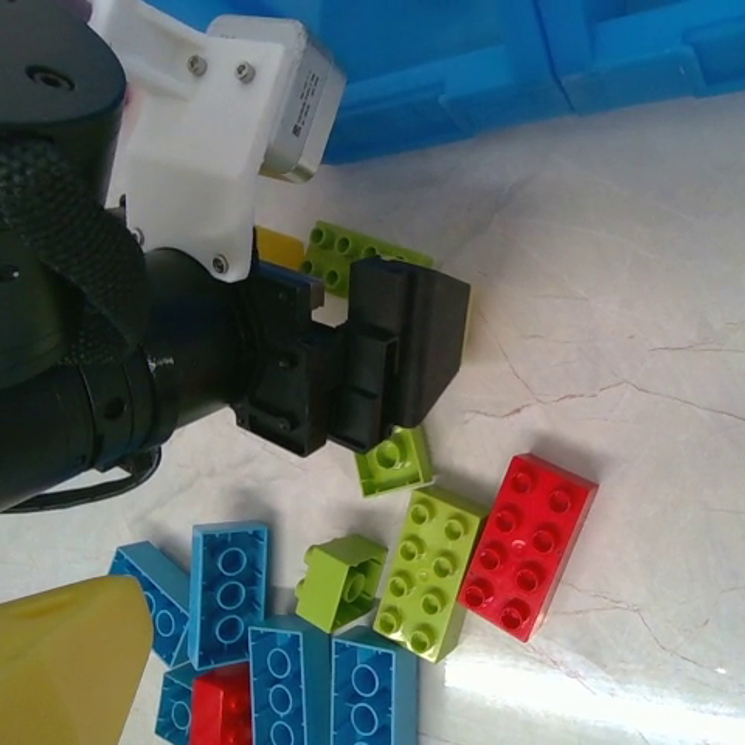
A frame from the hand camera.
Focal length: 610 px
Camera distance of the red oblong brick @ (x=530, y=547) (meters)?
0.229 meters

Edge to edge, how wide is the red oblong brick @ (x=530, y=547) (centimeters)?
3.3 centimeters

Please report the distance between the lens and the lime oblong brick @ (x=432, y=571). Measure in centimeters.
24.4 centimeters

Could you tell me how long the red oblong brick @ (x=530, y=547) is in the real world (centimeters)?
6.5 centimeters

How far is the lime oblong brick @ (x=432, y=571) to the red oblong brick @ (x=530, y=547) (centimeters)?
4.2 centimeters

